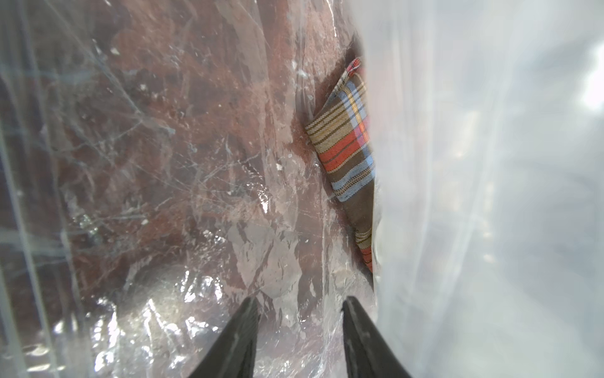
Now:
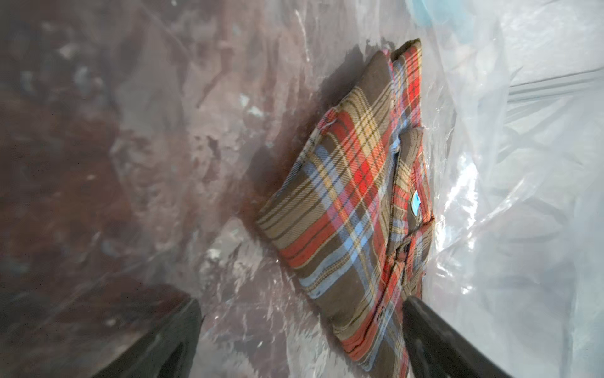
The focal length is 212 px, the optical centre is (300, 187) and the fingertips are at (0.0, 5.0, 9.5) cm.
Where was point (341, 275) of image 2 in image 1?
[363, 185]
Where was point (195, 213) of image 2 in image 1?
[269, 137]
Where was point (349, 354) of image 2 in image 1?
[367, 265]
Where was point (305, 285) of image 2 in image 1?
[337, 188]
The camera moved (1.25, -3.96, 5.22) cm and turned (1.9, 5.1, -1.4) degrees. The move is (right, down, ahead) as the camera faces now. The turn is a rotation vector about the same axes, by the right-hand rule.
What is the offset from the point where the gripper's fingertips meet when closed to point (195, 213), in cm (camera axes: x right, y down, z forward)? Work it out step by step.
Match in image 1: (269, 137)
Lens distortion: small, but non-square pixels can throw off triangulation
Estimated depth ≈ 9.6 cm
Right of the camera = (x - centre x) × depth / focal length = (195 - 300) × 9.6 / 212 = -4.8 cm
Down from the camera = (y - centre y) × depth / focal length = (213 - 187) × 9.6 / 212 = 1.2 cm
From the fingertips = (right, down, depth) - fingertips = (-4.8, 1.2, 9.6) - (0.0, 5.0, 9.5) = (-4.8, -3.8, 0.1) cm
Would the fingertips close on that exact spot? no
